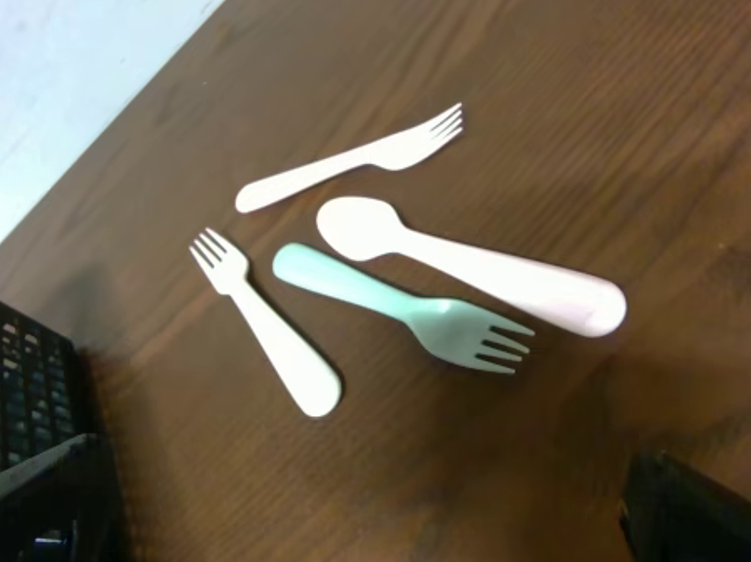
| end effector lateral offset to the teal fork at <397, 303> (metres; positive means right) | 0.013 |
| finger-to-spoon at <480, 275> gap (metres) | 0.151 |
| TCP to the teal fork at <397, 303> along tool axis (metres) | 0.152 |
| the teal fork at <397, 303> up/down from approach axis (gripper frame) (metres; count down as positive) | 0.039 |
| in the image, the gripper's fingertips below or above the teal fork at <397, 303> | below |
